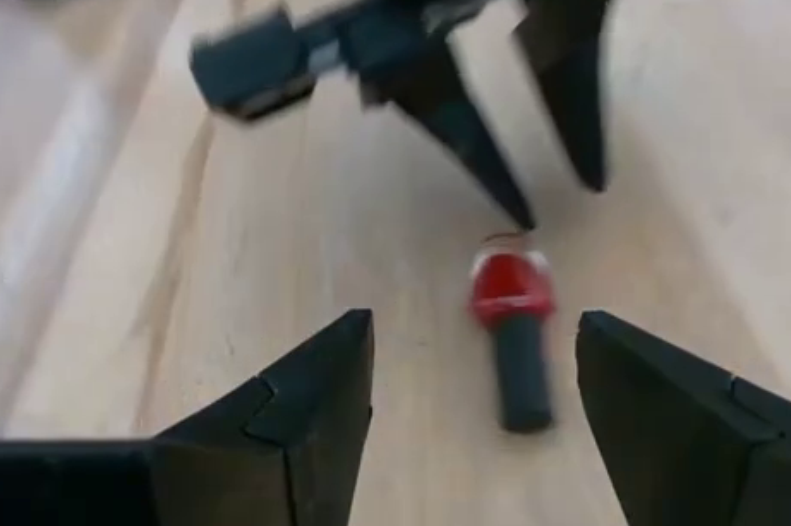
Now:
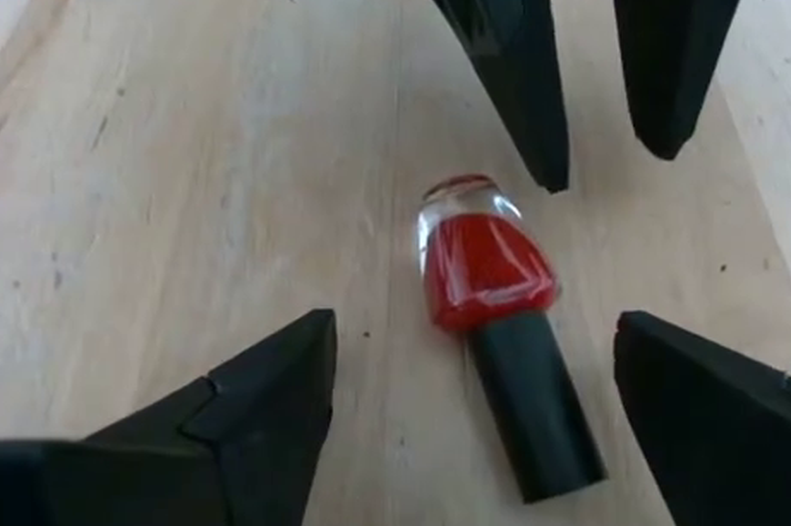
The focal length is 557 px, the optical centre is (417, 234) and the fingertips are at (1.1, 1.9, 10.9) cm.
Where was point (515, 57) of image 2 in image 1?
[481, 150]
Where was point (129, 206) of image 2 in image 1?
[264, 299]
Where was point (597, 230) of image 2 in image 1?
[568, 255]
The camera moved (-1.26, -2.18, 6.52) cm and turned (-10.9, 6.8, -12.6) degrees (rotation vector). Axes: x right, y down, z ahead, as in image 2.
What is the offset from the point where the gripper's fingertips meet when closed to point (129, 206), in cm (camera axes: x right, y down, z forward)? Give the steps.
Match in image 1: (264, 299)
Lens distortion: small
With the camera's turn undone = (264, 299) rotated by (10.9, -6.8, 12.6) degrees = (191, 150)
Parallax in x = 191 - 129 = 62 px
Pixels from centre = 191 - 417 = -226 px
Depth = (focal length · move right - pixels from centre · move ahead) / parallax = (557 · (-1.26) - (-226) · 6.52) / 62 = (-701.82 - (-1473.52)) / 62 = 771.7 / 62 = 12.4 cm
Right of the camera = (x - centre x) · depth / focal length = (129 - 417) · 12.4 / 557 = -6.4 cm
Down from the camera = (y - centre y) · depth / focal length = (206 - 234) · 12.4 / 557 = -0.6 cm
From the fingertips = (right, down, depth) - fingertips = (-6.4, -0.6, 12.4) - (1.1, 1.9, 10.9) = (-7.5, -2.5, 1.5) cm
Between the fingers? no
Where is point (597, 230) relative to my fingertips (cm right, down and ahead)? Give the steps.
Match in image 1: (568, 255)
Lens distortion: small
With the camera's turn undone = (568, 255) rotated by (10.9, -6.8, 12.6) degrees = (503, 175)
Parallax in x = 503 - 597 = -94 px
Pixels from centre = 503 - 417 = 86 px
Depth = (focal length · move right - pixels from centre · move ahead) / parallax = (557 · (-1.26) - 86 · 6.52) / (-94) = (-701.82 - 560.72) / (-94) = -1262.54 / (-94) = 13.4 cm
Right of the camera = (x - centre x) · depth / focal length = (597 - 417) · 13.4 / 557 = 4.3 cm
Down from the camera = (y - centre y) · depth / focal length = (230 - 234) · 13.4 / 557 = -0.1 cm
From the fingertips = (right, down, depth) - fingertips = (4.3, -0.1, 13.4) - (1.1, 1.9, 10.9) = (3.2, -2.0, 2.5) cm
Between the fingers? no
